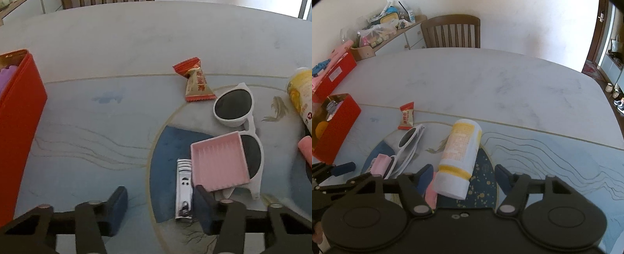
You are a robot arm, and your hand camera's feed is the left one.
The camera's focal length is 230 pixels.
Operator: What's the distance to the open red box near x=4, y=129 from the camera position (mm)? Reply in plain English.
Robot: The depth is 157 mm.
Operator: The silver nail clipper near x=184, y=188 and the red candy wrapper near x=195, y=82: which one is nearer to the camera? Reply in plain English.
Robot: The silver nail clipper is closest.
Operator: How much extra distance from the camera does the spot at x=207, y=122 have compared with the pink tray near x=219, y=160 (mm)? Reply in plain English.
Robot: 50 mm, approximately.
Operator: which is deeper the spot at x=94, y=198 or the spot at x=146, y=13
Reply in plain English.
Robot: Farther: the spot at x=146, y=13
Operator: i need the depth for the spot at x=211, y=119
[mm] Reply in plain English.
Robot: Estimated at 220 mm.
